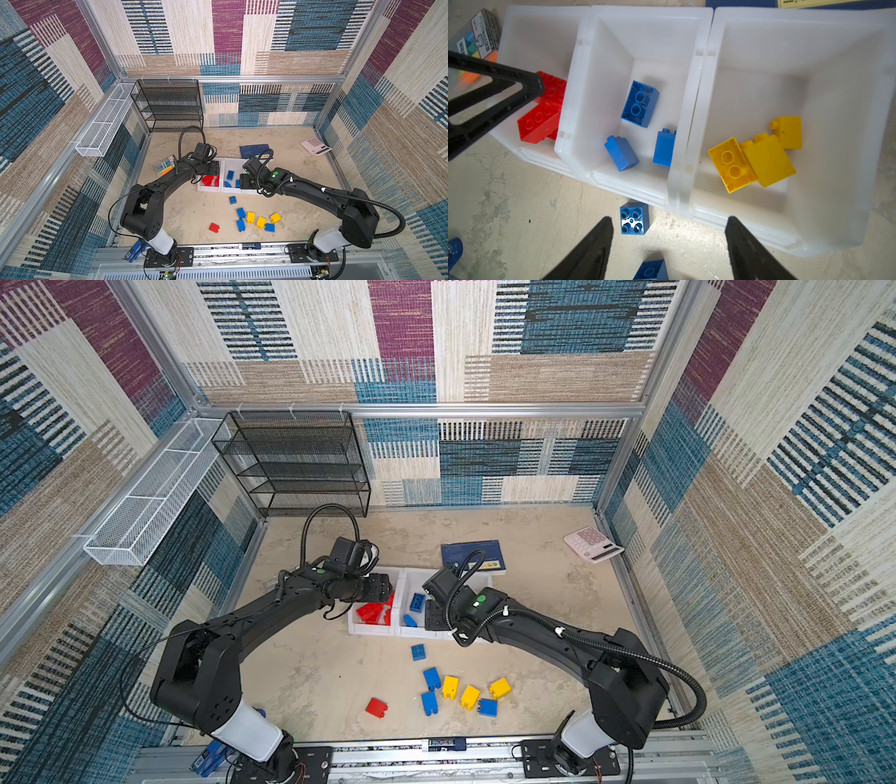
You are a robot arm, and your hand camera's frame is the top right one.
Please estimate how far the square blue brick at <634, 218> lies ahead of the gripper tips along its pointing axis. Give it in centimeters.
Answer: Roughly 7.2cm ahead of the tips.
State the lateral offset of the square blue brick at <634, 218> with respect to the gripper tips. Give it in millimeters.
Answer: Probably 42mm left.
